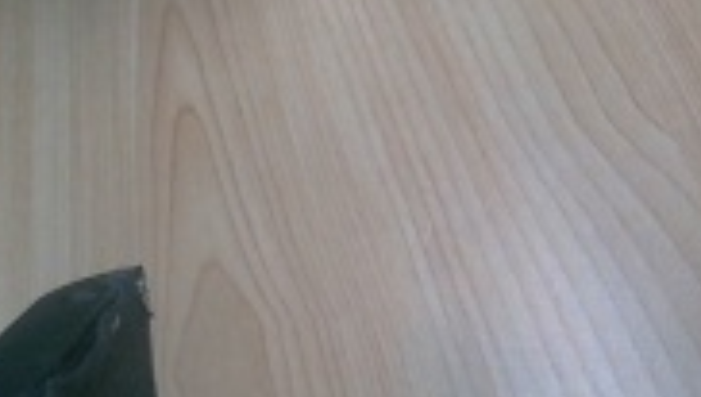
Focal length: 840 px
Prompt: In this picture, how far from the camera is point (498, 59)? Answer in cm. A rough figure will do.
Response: approx. 26 centimetres

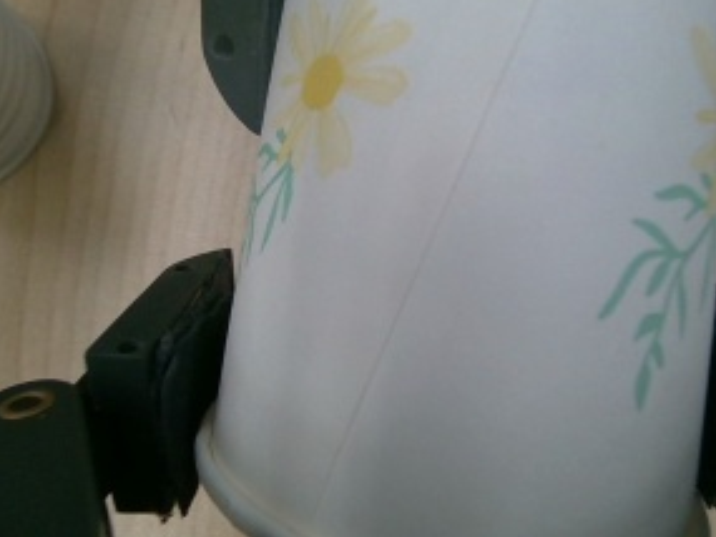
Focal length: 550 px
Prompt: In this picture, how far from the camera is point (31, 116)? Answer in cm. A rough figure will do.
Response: approx. 18 centimetres

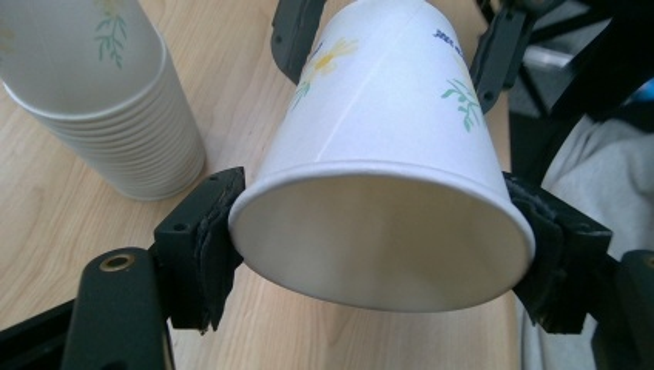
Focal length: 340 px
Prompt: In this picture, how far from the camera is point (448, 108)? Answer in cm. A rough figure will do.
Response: approx. 7 centimetres

